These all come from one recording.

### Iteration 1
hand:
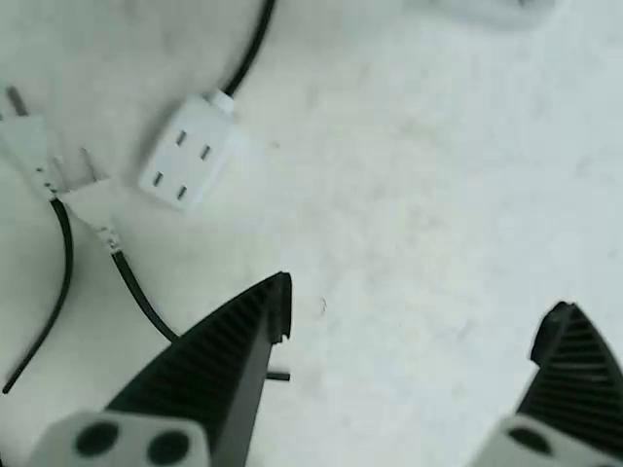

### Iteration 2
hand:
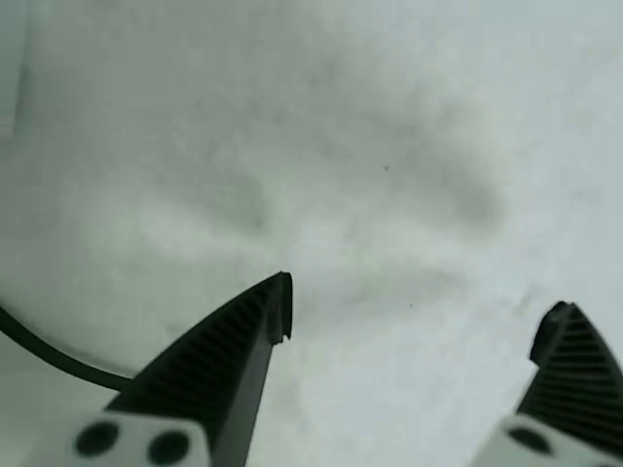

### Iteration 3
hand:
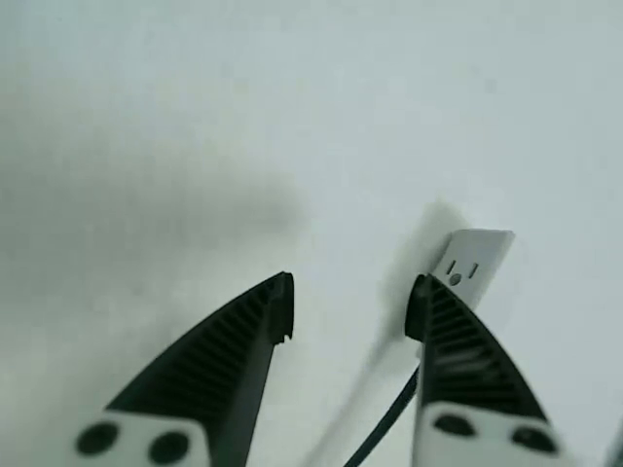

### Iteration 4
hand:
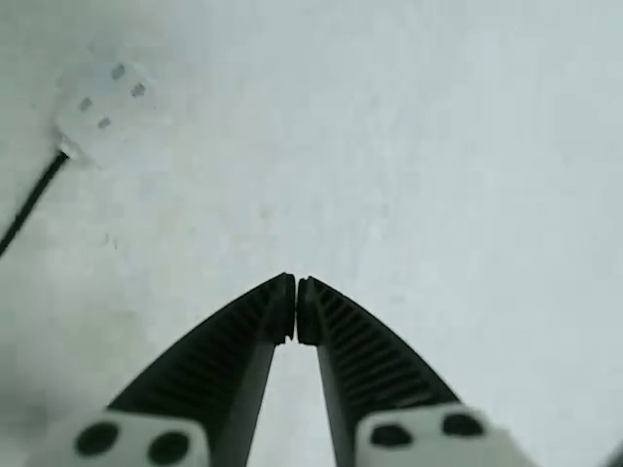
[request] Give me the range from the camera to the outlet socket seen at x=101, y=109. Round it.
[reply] approximately 23 centimeters
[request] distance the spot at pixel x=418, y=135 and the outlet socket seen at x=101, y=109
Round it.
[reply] approximately 17 centimeters
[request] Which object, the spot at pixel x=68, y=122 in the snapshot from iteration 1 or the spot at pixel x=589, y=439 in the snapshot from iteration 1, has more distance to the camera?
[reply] the spot at pixel x=68, y=122 in the snapshot from iteration 1
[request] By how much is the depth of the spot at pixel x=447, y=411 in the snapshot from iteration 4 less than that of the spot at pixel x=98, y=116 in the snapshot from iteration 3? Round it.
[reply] 6 centimeters
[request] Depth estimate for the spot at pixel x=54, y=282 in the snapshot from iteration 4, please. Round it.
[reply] approximately 24 centimeters
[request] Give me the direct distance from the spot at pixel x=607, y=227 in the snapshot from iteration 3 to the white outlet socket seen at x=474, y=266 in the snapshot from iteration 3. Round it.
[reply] approximately 10 centimeters
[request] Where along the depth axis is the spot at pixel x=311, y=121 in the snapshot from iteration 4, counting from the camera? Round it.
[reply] approximately 24 centimeters
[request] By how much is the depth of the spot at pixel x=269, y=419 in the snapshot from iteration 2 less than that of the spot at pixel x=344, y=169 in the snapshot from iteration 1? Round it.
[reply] 4 centimeters
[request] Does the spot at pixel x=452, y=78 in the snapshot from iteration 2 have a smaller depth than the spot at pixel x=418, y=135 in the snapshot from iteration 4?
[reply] yep
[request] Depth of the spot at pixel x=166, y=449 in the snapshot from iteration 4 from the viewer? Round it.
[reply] approximately 7 centimeters
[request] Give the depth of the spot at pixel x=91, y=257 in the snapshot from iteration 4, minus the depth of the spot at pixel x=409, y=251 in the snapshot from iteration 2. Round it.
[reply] 10 centimeters
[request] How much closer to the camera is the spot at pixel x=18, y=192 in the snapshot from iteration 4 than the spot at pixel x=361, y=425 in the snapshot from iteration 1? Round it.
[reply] 4 centimeters
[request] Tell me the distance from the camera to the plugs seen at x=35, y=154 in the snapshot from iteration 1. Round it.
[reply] approximately 22 centimeters
